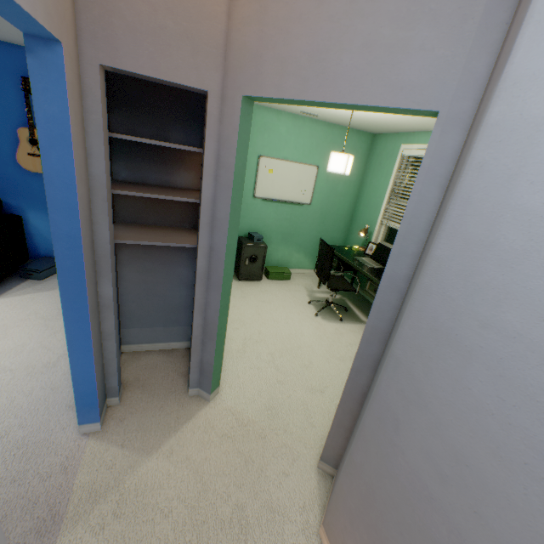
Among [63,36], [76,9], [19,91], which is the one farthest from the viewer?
[19,91]

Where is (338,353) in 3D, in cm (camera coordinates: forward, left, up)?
(302, -74, -90)

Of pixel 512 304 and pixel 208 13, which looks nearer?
pixel 512 304

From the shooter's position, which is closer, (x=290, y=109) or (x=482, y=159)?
(x=482, y=159)

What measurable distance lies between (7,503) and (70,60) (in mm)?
2133

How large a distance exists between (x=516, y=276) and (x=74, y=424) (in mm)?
2457

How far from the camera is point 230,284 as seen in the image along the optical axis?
1869mm

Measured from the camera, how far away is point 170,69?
4.31ft

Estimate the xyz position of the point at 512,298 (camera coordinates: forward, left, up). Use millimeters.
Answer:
(678, -599, -67)

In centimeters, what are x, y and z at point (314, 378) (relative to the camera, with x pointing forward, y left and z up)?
(259, -41, -101)

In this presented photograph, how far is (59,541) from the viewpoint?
1.30m

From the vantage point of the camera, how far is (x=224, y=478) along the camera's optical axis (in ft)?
5.46

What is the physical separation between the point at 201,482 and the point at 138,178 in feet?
6.71

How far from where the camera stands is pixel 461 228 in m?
0.80

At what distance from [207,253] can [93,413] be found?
4.12ft

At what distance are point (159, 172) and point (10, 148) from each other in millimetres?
2592

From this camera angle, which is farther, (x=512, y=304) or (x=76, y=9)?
(x=76, y=9)

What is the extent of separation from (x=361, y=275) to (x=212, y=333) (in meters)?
3.36

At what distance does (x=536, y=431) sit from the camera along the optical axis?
0.63 meters

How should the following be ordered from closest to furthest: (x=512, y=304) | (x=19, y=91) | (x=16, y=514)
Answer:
(x=512, y=304)
(x=16, y=514)
(x=19, y=91)

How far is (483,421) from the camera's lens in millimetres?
732

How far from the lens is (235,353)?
8.98 feet

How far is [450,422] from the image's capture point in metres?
0.82
